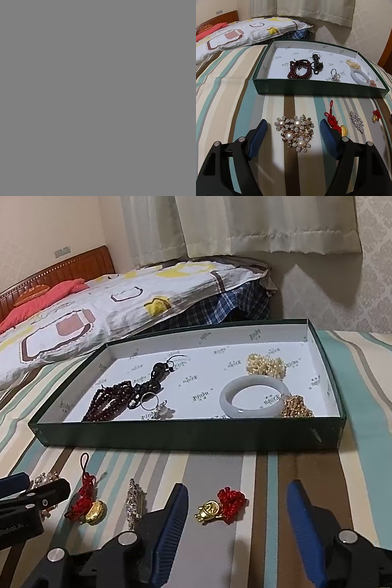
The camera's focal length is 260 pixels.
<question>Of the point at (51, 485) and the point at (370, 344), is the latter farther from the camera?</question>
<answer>yes</answer>
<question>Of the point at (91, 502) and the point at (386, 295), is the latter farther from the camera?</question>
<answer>yes</answer>
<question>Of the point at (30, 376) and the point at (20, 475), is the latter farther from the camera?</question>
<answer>no</answer>
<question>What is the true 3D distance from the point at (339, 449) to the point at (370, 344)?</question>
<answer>Looks like 236 millimeters.</answer>
